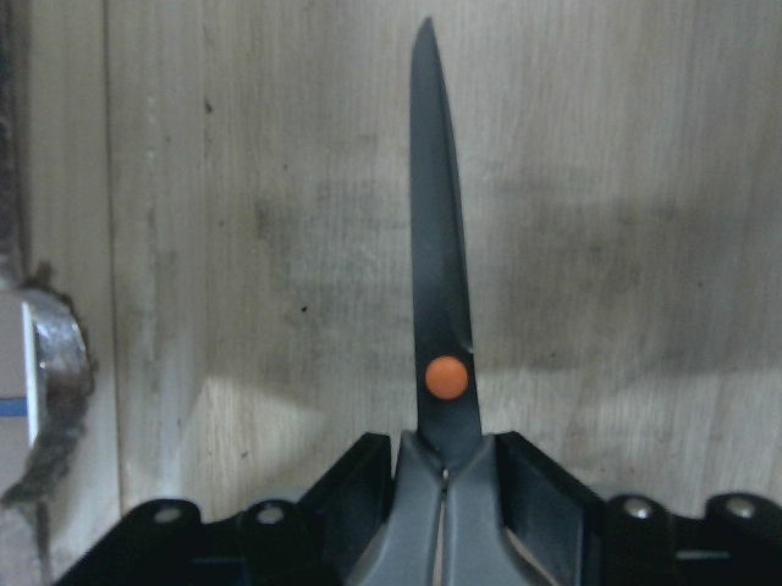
> Quick check: width of the dark blade, in centimetres? Reply in plain English.
The dark blade has a width of 1.2 centimeters.
> I'm curious how long the dark blade is. In centimetres, please. Reply in plain English.
The maximum extent of the dark blade is roughly 9.8 centimeters.
